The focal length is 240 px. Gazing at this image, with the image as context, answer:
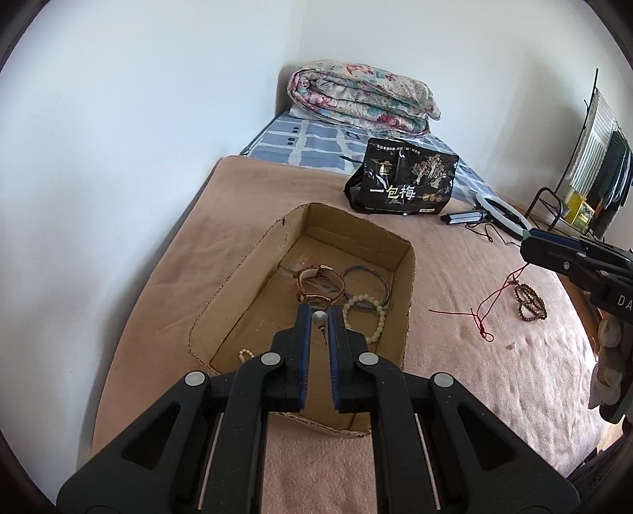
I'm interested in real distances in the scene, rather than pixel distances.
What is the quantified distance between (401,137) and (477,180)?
0.427 meters

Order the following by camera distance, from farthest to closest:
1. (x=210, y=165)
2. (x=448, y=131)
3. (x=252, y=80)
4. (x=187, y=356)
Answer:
1. (x=448, y=131)
2. (x=252, y=80)
3. (x=210, y=165)
4. (x=187, y=356)

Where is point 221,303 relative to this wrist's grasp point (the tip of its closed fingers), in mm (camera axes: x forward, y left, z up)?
(85, 91, -17)

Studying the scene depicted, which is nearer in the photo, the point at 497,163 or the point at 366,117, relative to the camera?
the point at 366,117

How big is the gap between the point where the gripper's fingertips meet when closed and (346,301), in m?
0.174

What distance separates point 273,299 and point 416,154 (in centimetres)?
37.0

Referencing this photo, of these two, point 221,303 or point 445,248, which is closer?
point 221,303

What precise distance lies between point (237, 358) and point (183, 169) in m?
0.318

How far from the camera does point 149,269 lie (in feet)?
0.970

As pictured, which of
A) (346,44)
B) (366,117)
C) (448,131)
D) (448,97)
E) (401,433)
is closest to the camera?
(401,433)

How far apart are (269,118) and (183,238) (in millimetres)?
776

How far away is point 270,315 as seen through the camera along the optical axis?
0.268 meters

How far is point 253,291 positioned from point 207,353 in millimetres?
93

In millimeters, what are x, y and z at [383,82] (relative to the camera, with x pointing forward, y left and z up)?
(871, -293, 741)

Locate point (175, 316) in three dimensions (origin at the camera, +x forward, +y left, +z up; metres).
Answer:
(0.242, 0.165, -0.078)

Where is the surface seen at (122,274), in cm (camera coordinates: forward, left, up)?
(23.3, 24.6, -3.2)

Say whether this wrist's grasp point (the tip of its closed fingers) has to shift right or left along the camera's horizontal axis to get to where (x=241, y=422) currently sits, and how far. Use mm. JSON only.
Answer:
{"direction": "left", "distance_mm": 20}

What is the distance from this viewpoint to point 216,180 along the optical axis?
0.452 m

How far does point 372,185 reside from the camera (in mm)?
431

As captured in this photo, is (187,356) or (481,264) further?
(481,264)

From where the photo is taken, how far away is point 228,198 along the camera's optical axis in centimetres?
42.6

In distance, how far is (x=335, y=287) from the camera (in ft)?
1.011

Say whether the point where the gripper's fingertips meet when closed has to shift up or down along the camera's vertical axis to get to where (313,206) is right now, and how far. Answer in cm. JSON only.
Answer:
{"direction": "up", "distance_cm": 9.6}

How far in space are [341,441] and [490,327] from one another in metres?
0.287

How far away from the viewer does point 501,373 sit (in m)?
0.243

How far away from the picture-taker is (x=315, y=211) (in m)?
0.350

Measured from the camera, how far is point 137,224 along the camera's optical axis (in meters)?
0.259
